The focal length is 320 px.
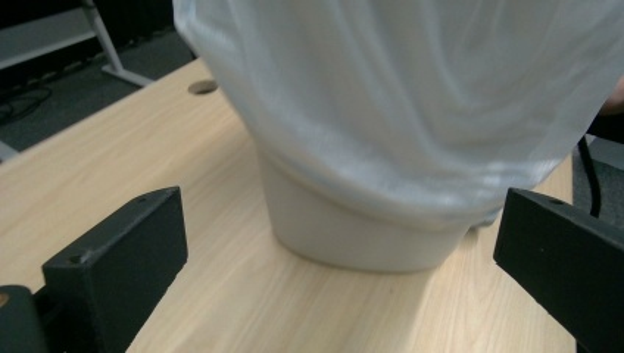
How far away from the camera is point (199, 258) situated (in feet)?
0.944

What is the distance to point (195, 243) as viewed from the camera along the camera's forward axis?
298 mm

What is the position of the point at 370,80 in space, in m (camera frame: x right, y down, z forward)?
(0.028, -0.045, 0.150)

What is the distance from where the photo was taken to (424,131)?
0.163 meters

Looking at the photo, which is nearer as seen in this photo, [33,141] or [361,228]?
[361,228]

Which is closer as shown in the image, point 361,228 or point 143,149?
point 361,228

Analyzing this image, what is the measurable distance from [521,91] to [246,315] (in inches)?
9.34

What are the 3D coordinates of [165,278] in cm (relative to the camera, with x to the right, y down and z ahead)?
(-3.5, 2.5, 7.6)

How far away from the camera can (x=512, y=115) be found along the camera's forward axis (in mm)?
161

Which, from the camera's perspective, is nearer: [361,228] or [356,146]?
[356,146]

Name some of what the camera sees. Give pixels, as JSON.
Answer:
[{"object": "clear bag liner", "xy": [403, 94]}]

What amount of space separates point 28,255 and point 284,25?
31.9 cm

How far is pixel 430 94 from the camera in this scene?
153mm

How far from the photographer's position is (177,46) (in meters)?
2.227

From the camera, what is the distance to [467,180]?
0.178 m

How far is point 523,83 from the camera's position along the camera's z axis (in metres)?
0.152

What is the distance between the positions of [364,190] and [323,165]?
2.7cm

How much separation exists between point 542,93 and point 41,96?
2.319m
